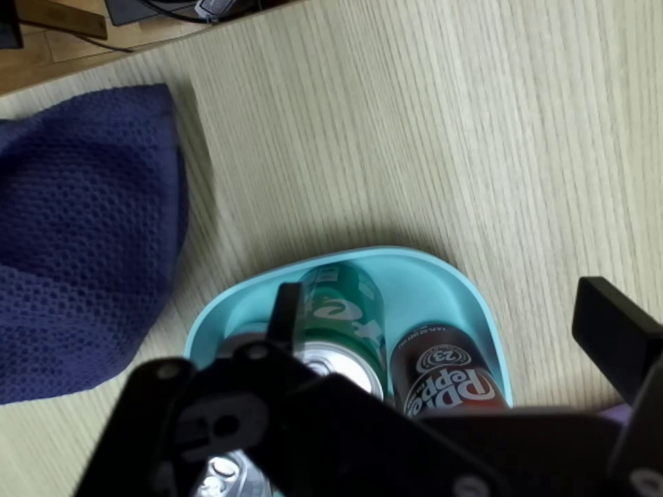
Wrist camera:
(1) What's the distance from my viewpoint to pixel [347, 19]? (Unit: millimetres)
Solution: 272 millimetres
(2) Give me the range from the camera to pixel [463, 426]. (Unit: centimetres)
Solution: 9.3 centimetres
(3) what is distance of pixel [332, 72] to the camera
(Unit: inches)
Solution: 11.1 inches
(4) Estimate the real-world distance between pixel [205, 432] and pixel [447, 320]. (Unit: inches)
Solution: 8.9 inches
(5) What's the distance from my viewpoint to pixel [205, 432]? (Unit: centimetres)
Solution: 11.5 centimetres
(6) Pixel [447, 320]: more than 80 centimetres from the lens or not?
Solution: no
